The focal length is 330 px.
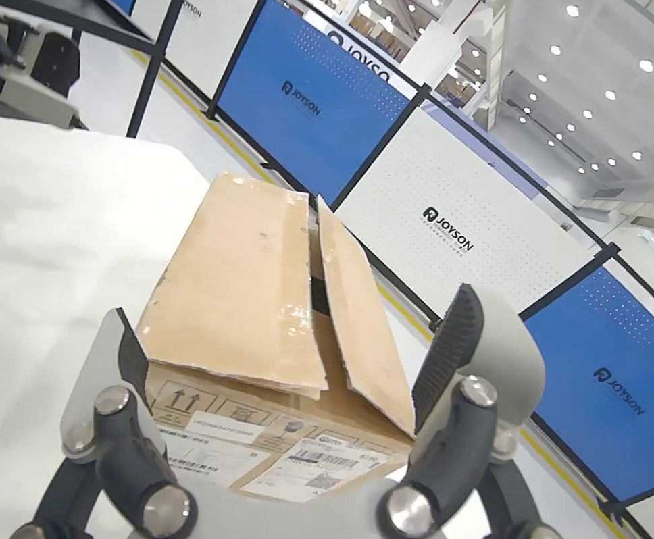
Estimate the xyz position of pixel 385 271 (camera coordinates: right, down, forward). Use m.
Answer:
(0.460, 0.034, 2.609)

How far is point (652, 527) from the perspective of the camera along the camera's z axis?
2155 mm

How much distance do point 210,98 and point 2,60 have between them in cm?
315.0

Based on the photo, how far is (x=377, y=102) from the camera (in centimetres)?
234.8

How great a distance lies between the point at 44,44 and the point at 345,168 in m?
2.412

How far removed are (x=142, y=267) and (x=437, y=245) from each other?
2249mm

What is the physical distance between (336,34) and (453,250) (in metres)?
1.817

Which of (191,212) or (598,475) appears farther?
(598,475)

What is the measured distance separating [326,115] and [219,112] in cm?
106.3

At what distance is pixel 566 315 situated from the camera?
2.151 m

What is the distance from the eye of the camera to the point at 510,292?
2.270m

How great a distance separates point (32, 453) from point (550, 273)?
2.537 m

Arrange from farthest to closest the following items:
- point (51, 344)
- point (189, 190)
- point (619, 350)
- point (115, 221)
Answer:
point (619, 350) → point (189, 190) → point (115, 221) → point (51, 344)

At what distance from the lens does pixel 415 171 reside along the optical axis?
7.731ft

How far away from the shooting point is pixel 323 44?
2387mm

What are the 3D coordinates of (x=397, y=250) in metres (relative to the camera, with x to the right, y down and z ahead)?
(0.543, -0.127, 2.552)

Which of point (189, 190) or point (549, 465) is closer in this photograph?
point (189, 190)

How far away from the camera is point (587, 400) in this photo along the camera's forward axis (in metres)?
2.198

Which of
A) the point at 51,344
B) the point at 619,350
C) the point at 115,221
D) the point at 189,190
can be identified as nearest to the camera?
the point at 51,344

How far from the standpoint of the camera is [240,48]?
2.656 meters

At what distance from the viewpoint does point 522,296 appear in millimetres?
2243

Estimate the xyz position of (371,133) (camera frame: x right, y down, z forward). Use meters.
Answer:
(0.334, -0.988, 2.417)

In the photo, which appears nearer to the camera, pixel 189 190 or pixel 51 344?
pixel 51 344
